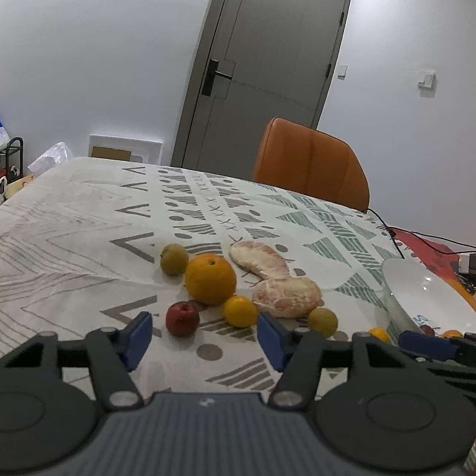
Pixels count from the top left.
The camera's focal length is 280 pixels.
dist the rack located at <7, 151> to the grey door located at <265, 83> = 62.5 in.
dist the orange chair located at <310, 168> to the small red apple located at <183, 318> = 32.1 in.
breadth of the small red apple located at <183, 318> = 0.9 in.
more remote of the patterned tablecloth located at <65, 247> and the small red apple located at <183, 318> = The patterned tablecloth.
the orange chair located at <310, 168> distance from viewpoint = 33.2 in.
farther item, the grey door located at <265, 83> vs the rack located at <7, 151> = The grey door.
